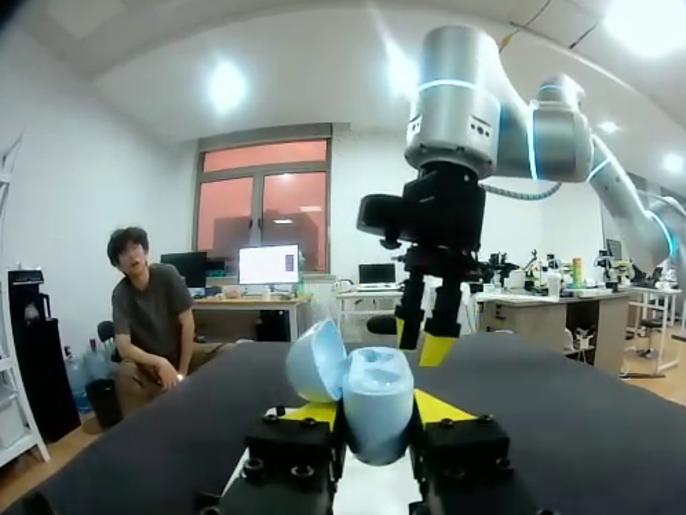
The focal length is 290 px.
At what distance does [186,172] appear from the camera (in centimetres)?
301.7

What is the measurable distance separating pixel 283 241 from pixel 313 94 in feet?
4.928

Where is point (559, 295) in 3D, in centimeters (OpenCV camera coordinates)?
(128.9, 20.3, 137.0)

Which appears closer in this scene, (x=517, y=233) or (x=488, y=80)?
(x=488, y=80)

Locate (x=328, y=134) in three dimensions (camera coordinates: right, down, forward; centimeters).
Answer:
(-17.9, -131.9, 291.0)

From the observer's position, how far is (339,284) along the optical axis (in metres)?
2.242

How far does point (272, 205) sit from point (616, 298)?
3.210m

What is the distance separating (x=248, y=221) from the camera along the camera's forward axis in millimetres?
3024

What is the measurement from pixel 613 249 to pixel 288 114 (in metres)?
4.136

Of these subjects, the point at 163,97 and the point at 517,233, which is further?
the point at 517,233

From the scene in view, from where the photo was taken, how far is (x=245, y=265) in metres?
2.408

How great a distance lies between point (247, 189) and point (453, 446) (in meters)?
3.289

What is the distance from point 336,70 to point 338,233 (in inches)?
60.43

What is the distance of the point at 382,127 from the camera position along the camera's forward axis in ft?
9.499

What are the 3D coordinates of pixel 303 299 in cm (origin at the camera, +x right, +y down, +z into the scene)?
(-31.2, 32.7, 226.0)

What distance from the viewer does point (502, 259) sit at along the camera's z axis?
5.727 feet

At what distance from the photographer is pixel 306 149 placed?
3023mm

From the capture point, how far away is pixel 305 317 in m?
2.449

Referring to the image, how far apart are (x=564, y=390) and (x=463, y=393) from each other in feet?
0.477

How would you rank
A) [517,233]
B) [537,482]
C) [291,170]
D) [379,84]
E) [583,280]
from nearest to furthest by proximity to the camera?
[537,482] → [583,280] → [379,84] → [517,233] → [291,170]

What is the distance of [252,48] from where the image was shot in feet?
5.459

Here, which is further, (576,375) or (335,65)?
(335,65)

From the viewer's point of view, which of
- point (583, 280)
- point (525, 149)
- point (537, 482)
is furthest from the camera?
point (583, 280)
